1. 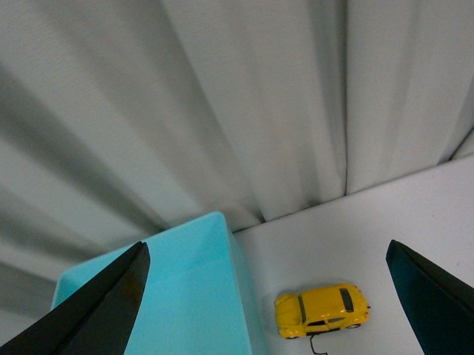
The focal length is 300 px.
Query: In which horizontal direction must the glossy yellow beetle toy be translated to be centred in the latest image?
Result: Left.
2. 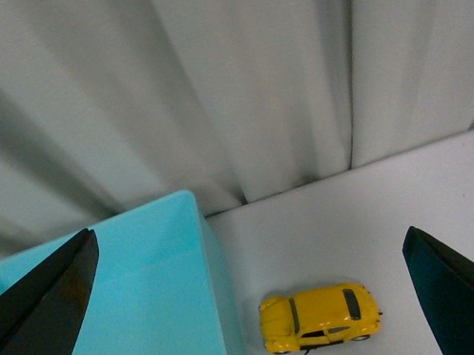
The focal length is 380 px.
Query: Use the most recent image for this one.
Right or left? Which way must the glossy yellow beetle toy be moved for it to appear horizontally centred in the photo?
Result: Left.
